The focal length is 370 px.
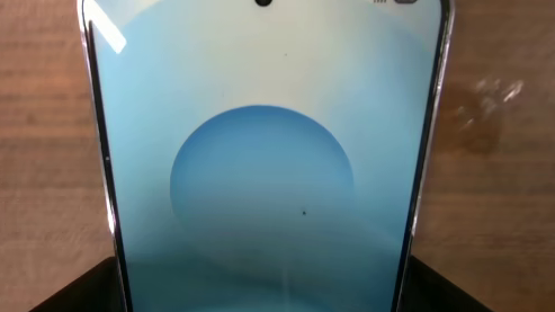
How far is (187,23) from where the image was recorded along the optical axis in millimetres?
70

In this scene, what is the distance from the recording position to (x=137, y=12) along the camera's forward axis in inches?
2.73

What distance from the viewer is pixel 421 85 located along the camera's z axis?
0.077m

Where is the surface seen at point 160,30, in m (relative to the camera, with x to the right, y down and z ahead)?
(-0.023, -0.025, 0.071)

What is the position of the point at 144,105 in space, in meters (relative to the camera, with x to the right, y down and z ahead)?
(-0.028, -0.011, 0.076)

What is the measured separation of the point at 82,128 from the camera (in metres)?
0.089

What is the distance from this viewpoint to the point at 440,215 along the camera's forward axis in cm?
9.9

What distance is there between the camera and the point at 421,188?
9.4 cm

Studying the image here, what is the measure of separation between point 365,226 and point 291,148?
26 millimetres

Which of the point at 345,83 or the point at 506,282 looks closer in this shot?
the point at 345,83

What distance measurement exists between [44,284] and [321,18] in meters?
0.107

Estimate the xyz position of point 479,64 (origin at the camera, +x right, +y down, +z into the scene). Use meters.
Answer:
(0.046, -0.021, 0.085)

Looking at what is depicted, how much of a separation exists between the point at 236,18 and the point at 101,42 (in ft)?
0.091

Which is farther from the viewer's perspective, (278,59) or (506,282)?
(506,282)

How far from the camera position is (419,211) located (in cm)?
9.8

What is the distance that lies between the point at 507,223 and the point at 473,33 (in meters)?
0.052

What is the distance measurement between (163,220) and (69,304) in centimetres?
2.5

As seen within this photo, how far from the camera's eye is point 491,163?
0.093 metres

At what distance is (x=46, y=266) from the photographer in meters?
0.103

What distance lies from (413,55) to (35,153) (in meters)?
0.094
